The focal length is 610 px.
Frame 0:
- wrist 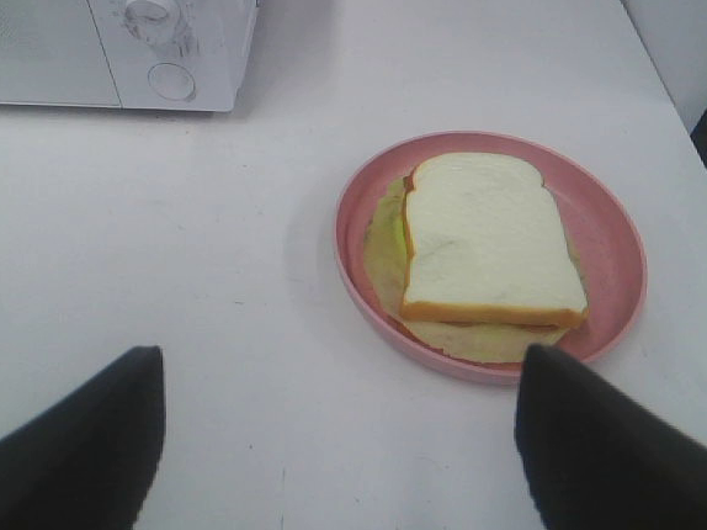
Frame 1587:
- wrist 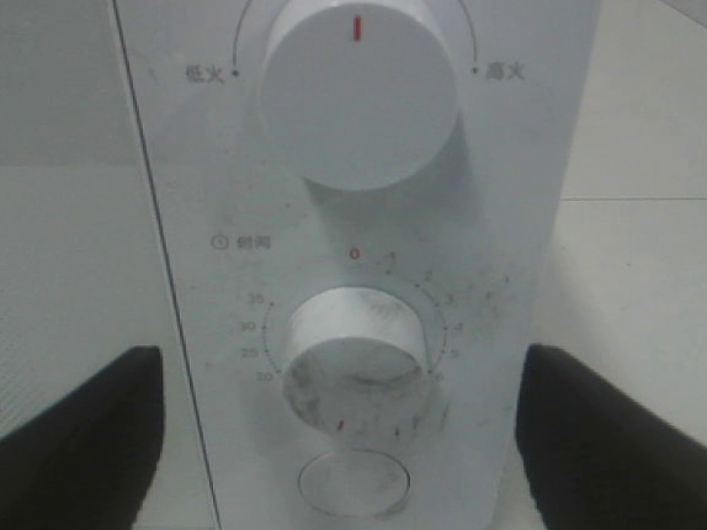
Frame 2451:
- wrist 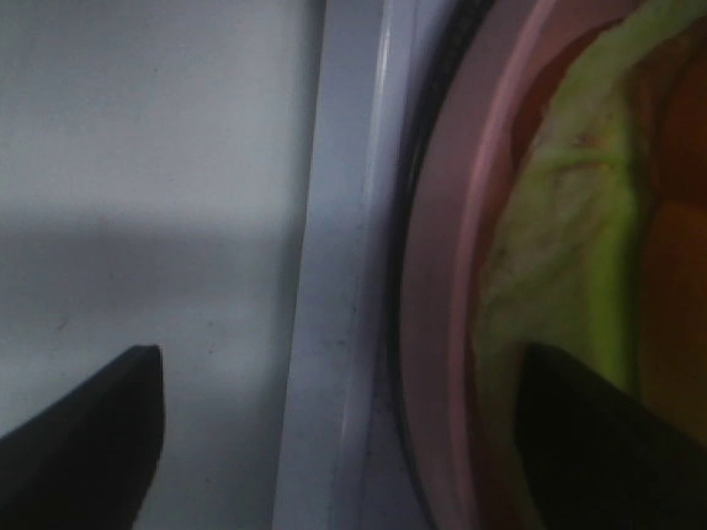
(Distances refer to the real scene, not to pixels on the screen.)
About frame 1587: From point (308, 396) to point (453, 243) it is two inches.
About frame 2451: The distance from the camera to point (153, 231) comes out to seven inches.
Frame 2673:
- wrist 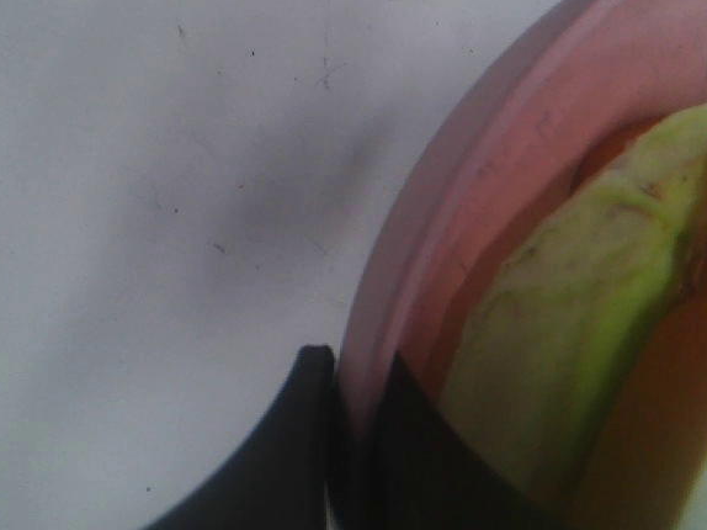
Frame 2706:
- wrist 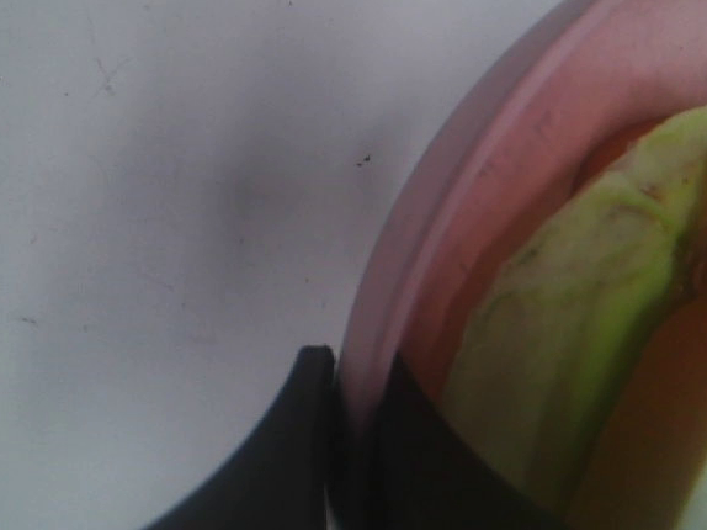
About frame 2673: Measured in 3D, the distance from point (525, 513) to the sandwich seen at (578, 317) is two inches.
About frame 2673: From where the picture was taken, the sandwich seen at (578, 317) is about five inches away.
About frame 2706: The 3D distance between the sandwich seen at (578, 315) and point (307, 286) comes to six inches.
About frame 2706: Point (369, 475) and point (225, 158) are six inches apart.
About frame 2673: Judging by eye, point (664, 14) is five inches from the camera.
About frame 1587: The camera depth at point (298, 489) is eight inches.
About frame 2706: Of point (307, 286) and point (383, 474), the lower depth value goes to point (383, 474).
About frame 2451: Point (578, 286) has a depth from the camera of five inches.
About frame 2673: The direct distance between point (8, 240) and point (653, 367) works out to eight inches.
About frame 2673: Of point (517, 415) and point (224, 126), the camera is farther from point (224, 126).
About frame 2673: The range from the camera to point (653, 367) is four inches.
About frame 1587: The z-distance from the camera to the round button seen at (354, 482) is eight inches.
